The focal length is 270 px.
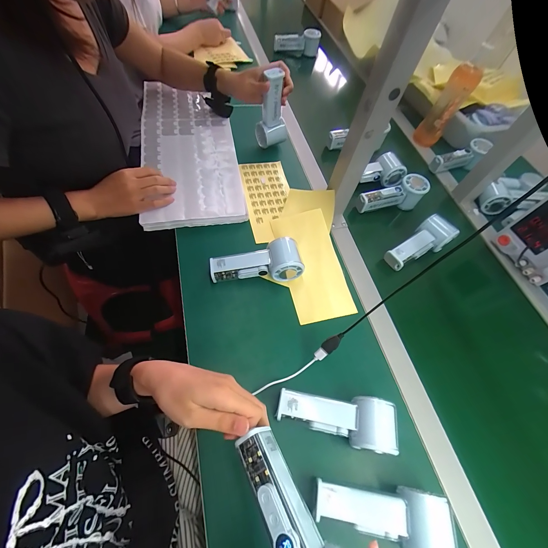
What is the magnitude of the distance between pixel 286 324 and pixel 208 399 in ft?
0.667

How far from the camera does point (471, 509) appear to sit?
1.263ft

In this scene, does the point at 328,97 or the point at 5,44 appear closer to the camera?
the point at 5,44

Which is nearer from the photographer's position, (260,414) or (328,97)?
(260,414)

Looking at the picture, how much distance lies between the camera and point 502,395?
67.2 cm

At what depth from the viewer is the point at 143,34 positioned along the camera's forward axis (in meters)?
0.531

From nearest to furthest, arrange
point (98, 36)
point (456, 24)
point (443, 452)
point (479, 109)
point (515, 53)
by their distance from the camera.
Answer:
1. point (443, 452)
2. point (98, 36)
3. point (479, 109)
4. point (515, 53)
5. point (456, 24)

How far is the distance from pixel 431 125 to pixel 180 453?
0.935 metres

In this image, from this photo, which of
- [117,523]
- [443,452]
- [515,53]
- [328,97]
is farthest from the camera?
[328,97]

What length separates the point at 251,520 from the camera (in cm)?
36.2

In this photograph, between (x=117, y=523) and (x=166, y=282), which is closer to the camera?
(x=117, y=523)

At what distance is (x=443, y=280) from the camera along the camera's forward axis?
0.714 m

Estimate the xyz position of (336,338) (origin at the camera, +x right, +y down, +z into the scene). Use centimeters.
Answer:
(8.9, 9.2, 38.8)

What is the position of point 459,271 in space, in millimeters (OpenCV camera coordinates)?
(468, -6, 683)

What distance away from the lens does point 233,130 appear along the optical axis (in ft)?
2.285

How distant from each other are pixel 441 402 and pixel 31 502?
0.857 meters

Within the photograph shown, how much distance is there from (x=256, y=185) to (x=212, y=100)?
263 millimetres

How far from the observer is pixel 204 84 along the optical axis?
1.992 feet

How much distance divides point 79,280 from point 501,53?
144.0 cm

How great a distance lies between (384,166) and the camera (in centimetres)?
64.5

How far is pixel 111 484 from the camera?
12.21 inches

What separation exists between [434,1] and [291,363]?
45.9 cm

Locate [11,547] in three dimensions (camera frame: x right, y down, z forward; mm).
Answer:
(-184, 191, 190)
